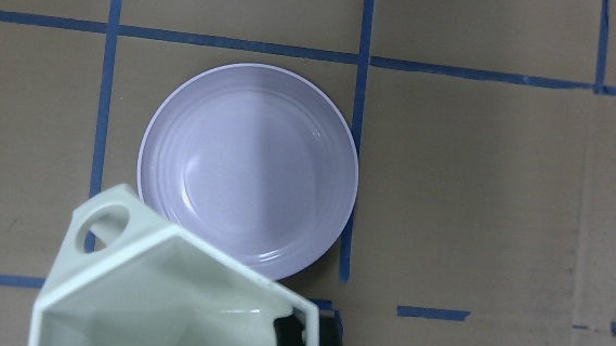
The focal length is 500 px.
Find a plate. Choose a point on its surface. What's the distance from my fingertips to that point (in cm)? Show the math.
Where the fingertips would meet: pixel (311, 342), depth ≈ 16.0 cm
Plate: pixel (246, 160), depth ≈ 47.2 cm
Forward = object depth - fingertip depth = 47.2 - 16.0 = 31.2 cm
Right of the fingertips ≈ -3.8 cm
Down from the fingertips ≈ -5.8 cm
Distance = sqrt(forward^2 + right^2 + down^2) = sqrt(31.2^2 + (-3.8)^2 + (-5.8)^2) = 32.0 cm
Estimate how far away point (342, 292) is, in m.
0.483
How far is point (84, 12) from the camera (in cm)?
46.5
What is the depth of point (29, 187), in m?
0.459
